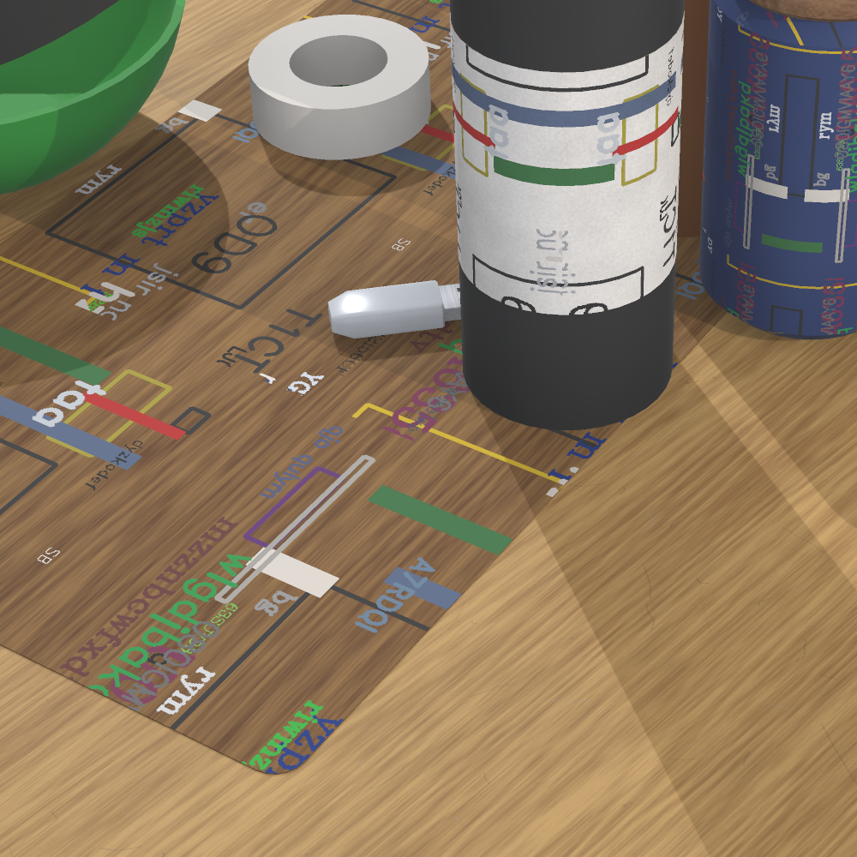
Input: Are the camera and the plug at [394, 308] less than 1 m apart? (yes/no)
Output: yes
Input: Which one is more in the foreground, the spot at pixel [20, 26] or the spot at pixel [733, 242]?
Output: spot at pixel [20, 26]
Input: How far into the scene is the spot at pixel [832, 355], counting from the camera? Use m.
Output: 0.719
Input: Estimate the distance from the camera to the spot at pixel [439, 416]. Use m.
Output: 0.703
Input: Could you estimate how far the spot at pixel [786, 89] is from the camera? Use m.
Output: 0.667
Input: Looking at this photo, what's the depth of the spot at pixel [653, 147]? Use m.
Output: 0.648
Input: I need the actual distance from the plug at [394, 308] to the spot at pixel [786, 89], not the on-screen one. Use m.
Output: 0.133
